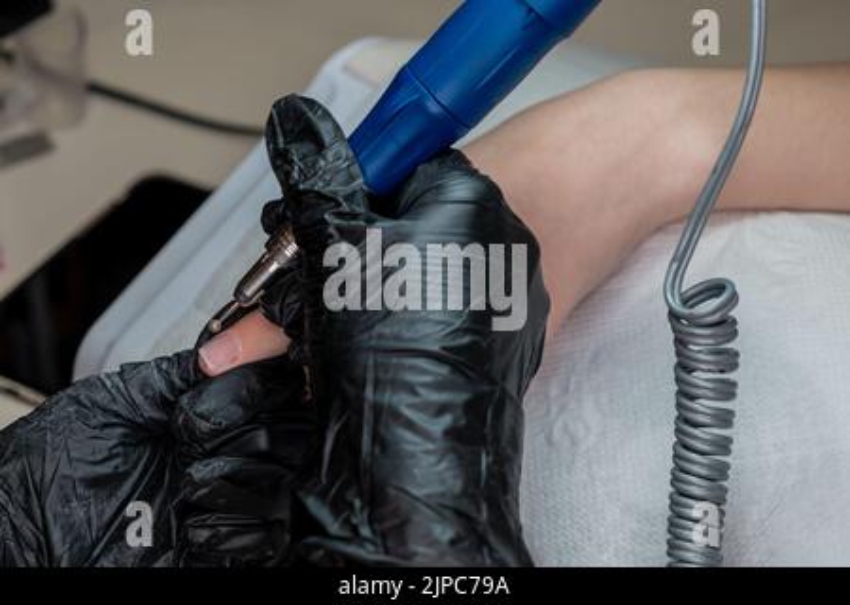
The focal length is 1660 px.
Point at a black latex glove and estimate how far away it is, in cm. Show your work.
Position in the image: (403, 362)
Endpoints: (312, 101), (448, 562)
Span in pixels = √((448 - 312)² + (562 - 101)²) = 481 px
Physical span ≈ 15.0 cm
Distance = focal length · physical span / span in pixels = 1660 · 15.0 / 481 = 51.8 cm
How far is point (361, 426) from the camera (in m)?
0.51
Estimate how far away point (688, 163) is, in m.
0.65
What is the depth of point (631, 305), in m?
0.65
